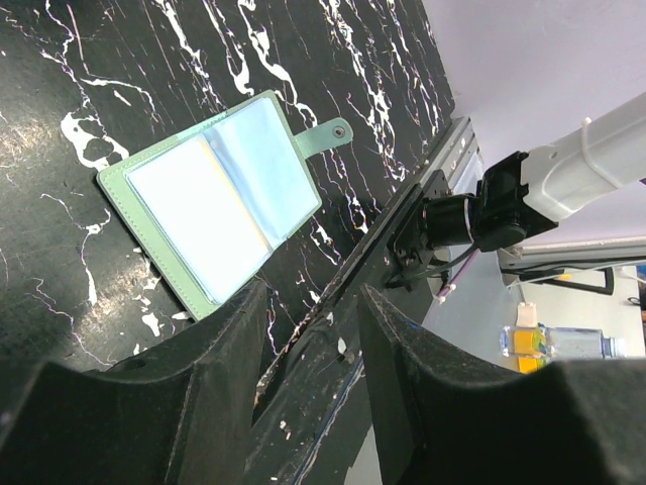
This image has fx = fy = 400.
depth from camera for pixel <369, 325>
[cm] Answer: 11.6
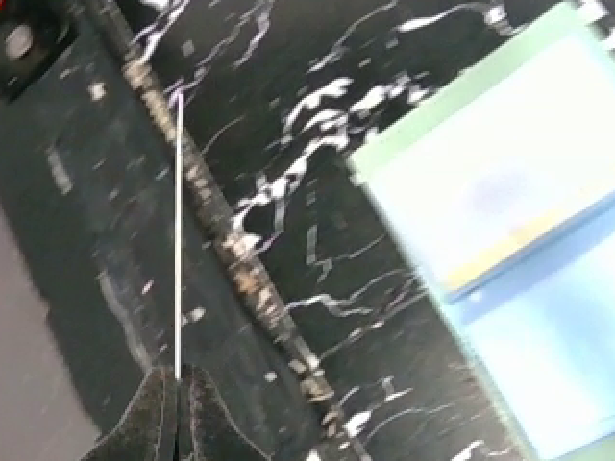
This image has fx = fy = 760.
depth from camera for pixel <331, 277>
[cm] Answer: 35.0
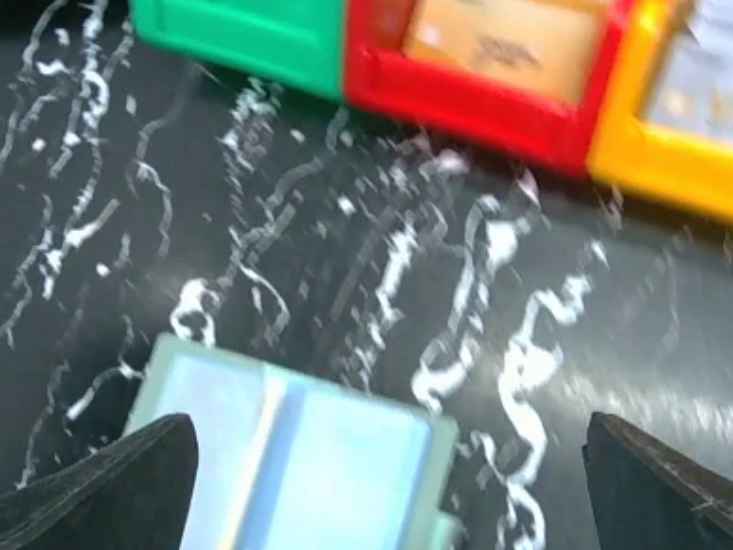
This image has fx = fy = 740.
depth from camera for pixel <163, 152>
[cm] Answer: 41.3
